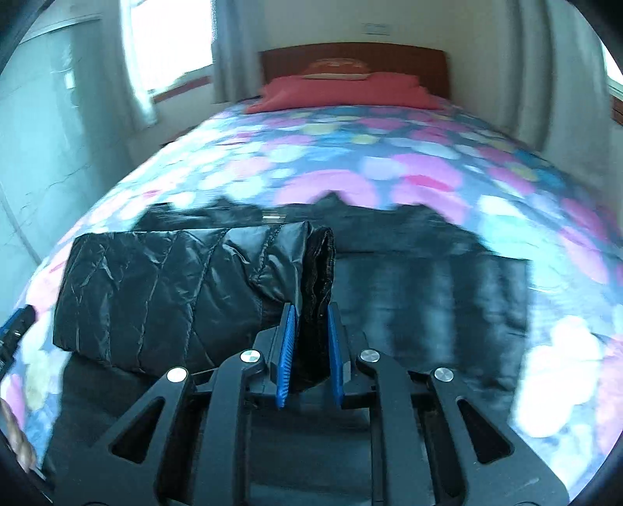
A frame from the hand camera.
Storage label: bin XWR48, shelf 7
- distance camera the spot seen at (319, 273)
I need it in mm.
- Approximately 126 millimetres.
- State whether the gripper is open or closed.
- The gripper is open, with a gap between its two blue-tipped jaws.
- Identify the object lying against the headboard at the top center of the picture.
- It is a red pillow.
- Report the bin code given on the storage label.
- The bin code is XWR48.
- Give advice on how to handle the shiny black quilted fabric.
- Grip it gently by a folded edge and move it slowly so the thin material doesn't snag or tear.
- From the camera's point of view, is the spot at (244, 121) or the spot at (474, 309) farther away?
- The spot at (244, 121).
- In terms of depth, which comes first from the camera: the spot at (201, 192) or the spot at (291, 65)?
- The spot at (201, 192).
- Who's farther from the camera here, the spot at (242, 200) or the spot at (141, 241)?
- The spot at (242, 200).
